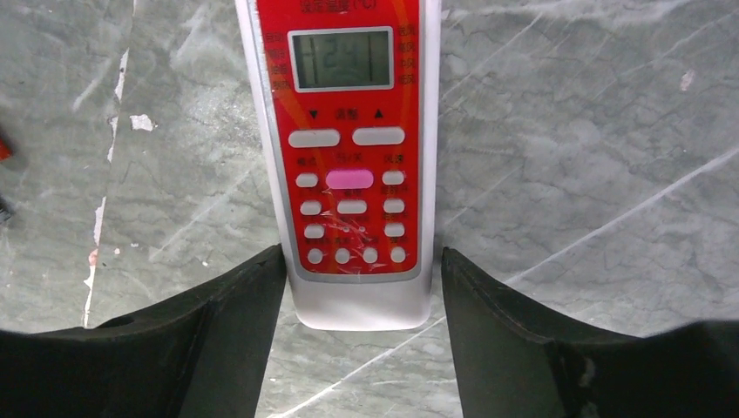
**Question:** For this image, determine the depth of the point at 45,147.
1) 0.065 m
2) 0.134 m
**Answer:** 2)

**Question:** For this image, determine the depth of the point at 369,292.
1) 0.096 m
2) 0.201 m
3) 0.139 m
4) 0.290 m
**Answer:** 3)

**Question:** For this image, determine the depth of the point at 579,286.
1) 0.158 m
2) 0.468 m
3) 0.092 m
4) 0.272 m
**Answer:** 1)

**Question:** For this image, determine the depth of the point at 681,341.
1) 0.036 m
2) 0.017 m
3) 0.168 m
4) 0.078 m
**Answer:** 1)

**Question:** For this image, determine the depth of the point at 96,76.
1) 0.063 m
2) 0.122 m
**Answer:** 2)

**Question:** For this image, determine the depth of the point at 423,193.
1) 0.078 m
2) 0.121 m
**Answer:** 2)

